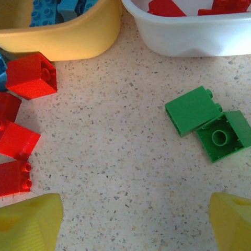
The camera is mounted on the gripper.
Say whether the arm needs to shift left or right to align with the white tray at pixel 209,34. right
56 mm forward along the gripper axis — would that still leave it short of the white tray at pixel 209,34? yes
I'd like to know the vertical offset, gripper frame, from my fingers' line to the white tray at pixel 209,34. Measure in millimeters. up: 67
